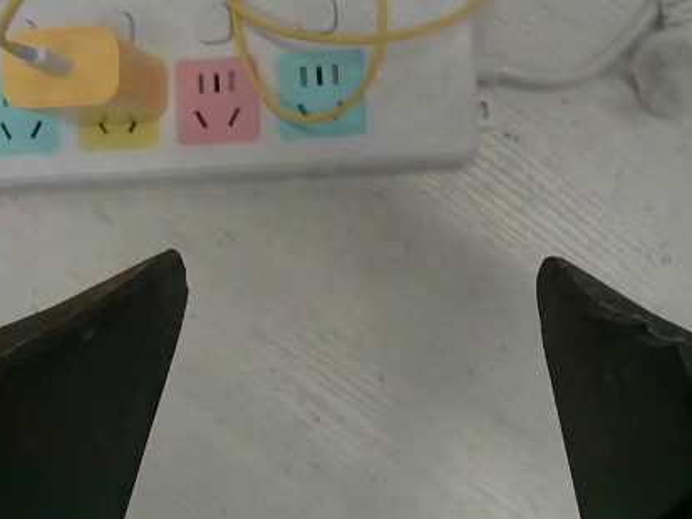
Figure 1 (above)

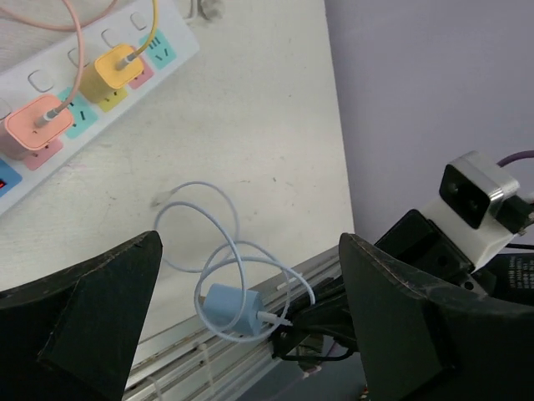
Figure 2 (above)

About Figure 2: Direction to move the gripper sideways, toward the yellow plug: left.
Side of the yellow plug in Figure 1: left.
